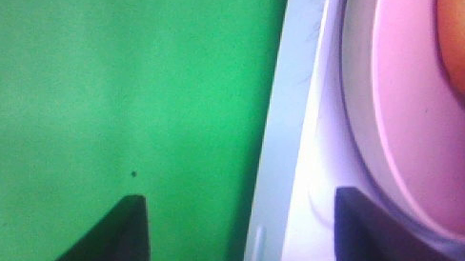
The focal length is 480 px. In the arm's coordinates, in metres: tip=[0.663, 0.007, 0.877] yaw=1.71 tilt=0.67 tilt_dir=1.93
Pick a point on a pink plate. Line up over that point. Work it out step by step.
Pink plate: pixel (461, 164)
Going straight down, the gripper lands at: (78, 127)
Offset right in the image ~ 0.191 m
Offset up in the image ~ -0.038 m
Image right, in the arm's axes = (cos(yaw), sin(yaw)) = (cos(1.71), sin(1.71)) = (-0.139, 0.990)
Image up, in the arm's axes = (-sin(yaw), cos(yaw)) = (-0.990, -0.139)
Move = offset right * image right + offset up * image up = 0.191 * (-0.139, 0.990) + (-0.038) * (-0.990, -0.139) = (0.011, 0.194) m
Target = tip + move = (0.663, 0.007) + (0.011, 0.194) = (0.674, 0.201) m
Distance to move = sqrt(0.011**2 + 0.194**2) = 0.194 m
Already lined up (within 0.02 m)? 0.194 >= 0.02, so no
